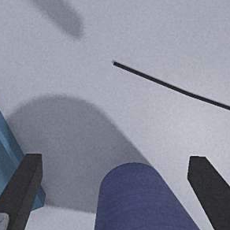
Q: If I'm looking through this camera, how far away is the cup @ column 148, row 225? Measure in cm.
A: 17.1 cm
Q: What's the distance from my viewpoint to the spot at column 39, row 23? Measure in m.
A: 0.207 m
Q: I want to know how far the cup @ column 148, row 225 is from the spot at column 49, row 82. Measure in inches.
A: 5.1 in
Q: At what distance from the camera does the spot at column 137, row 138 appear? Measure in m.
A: 0.251 m
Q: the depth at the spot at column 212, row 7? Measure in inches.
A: 8.5 in
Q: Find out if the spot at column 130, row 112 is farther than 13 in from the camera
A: No
